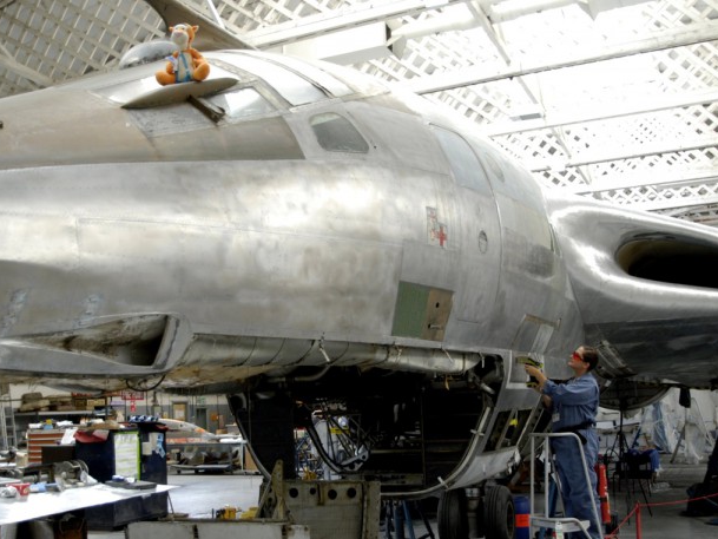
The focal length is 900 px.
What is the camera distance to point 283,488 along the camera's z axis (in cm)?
569

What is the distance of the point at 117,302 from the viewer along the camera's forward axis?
355cm

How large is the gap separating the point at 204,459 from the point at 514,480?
35.0 feet

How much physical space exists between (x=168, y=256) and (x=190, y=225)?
0.18 metres

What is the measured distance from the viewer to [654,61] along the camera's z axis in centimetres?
2083

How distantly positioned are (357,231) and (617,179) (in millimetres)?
22521

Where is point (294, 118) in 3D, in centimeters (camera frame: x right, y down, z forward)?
(-33, -78, 462)

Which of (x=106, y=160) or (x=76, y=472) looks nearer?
(x=106, y=160)

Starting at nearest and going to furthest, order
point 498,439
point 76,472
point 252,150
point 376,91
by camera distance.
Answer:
point 252,150
point 376,91
point 498,439
point 76,472

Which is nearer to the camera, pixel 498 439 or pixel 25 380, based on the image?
pixel 25 380

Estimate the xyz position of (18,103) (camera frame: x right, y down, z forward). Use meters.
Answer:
(-1.51, -0.74, 3.95)

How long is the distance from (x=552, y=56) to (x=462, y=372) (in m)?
11.5

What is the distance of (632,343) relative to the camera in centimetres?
809

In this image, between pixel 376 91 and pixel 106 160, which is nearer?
pixel 106 160

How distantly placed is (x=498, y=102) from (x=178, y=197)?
1832cm

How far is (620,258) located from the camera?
8.50 m

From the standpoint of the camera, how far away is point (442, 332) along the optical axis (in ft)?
16.9

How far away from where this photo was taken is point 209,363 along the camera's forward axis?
4102mm

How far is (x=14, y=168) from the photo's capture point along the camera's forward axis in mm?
3439

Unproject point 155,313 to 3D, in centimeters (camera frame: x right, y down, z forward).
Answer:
(-84, 18, 368)

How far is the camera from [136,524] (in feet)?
16.7

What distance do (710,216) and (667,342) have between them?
2608cm

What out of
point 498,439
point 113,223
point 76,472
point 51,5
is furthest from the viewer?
point 51,5
